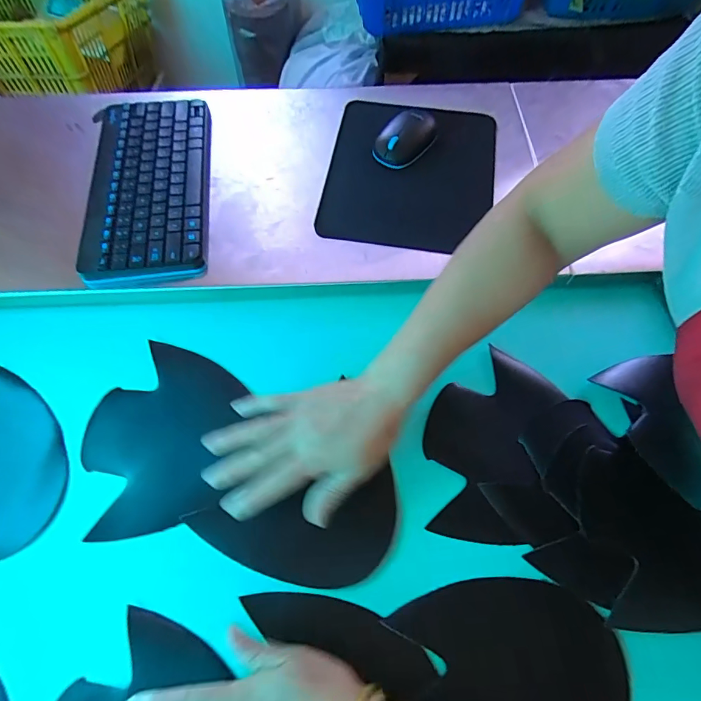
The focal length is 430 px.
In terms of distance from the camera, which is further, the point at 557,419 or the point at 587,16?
the point at 587,16

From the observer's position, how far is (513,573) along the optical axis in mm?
375

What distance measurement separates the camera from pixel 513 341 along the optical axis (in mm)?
468

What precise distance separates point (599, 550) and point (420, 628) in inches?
6.78

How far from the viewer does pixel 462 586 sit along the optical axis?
0.371 metres

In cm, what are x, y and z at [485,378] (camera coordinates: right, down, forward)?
(14.3, 3.0, 45.2)

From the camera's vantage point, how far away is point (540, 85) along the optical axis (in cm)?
63.0

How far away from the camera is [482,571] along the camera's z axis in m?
0.376

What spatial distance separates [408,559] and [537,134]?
0.588 m

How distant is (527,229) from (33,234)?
692mm

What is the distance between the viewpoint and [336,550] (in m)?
0.384

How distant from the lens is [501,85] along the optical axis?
2.083 feet

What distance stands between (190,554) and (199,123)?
0.527 m

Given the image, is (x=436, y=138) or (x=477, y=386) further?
(x=436, y=138)

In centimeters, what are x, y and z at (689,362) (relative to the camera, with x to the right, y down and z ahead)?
(21.2, 0.7, 26.7)

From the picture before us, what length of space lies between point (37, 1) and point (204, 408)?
1.767 metres

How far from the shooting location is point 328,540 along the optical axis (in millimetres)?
387

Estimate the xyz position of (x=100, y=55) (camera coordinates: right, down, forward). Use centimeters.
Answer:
(-73.7, -87.2, 126.1)

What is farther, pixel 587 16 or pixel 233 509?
pixel 587 16

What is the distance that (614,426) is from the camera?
1.413 ft

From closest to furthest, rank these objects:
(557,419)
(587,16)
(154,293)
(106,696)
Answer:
1. (106,696)
2. (557,419)
3. (154,293)
4. (587,16)

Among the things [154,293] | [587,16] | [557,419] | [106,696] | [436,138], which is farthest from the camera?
[587,16]

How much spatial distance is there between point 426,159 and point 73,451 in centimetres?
53.6
